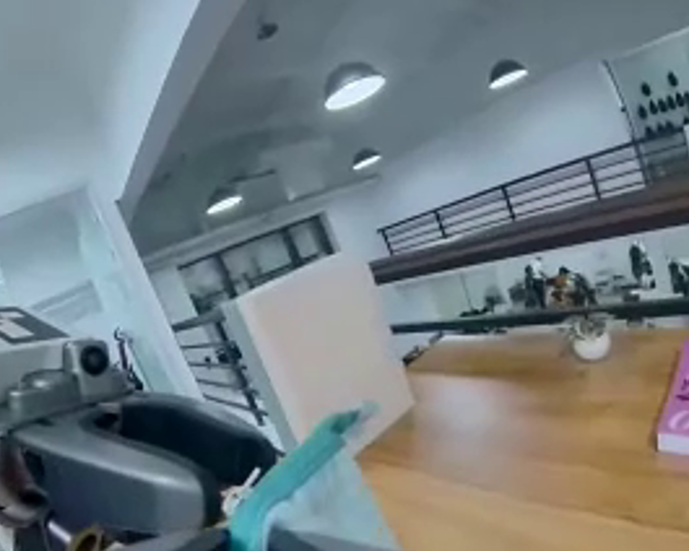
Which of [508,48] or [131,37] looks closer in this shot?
[131,37]

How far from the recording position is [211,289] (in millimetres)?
5297

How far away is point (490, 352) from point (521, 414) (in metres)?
0.268

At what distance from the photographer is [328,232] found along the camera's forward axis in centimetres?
649.3

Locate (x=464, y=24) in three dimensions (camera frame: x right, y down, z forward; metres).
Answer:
(1.495, -2.970, 4.453)

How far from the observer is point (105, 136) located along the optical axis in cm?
260.6

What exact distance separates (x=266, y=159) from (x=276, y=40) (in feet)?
6.664

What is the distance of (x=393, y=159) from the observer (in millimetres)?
6731

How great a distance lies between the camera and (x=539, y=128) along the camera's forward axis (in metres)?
5.218

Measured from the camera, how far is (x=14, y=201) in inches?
89.20

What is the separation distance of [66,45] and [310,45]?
2445 mm

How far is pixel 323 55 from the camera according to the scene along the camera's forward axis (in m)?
4.137

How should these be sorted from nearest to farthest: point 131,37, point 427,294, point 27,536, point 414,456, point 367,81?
point 27,536
point 414,456
point 131,37
point 367,81
point 427,294

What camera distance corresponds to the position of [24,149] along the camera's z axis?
2.332 metres

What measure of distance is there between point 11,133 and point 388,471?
132.65 inches

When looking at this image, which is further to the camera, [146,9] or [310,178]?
[310,178]

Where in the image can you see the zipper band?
(284, 484)

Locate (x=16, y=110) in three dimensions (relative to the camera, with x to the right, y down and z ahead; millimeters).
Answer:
(-2404, -1387, 2306)
